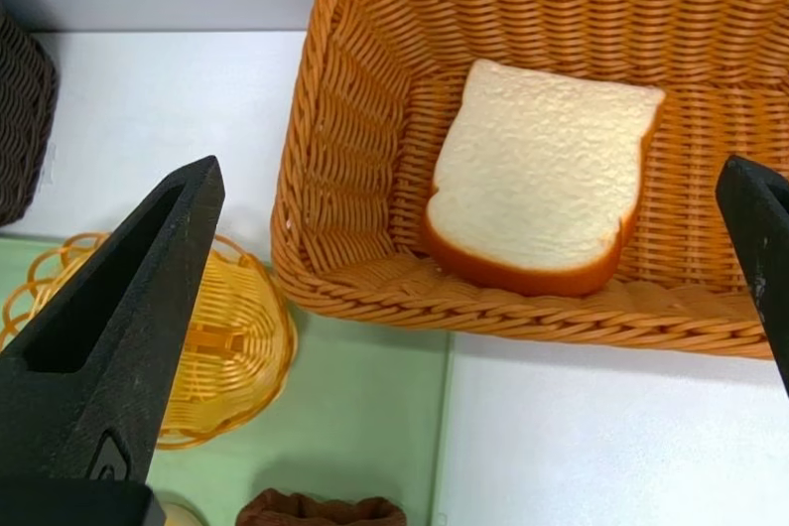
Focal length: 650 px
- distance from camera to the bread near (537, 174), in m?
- about 0.323 m
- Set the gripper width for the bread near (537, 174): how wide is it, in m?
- about 0.101 m
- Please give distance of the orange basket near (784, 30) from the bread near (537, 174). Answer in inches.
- about 6.0 in
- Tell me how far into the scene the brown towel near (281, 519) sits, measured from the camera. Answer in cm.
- about 31.1 cm
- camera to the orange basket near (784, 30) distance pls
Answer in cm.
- about 33.2 cm
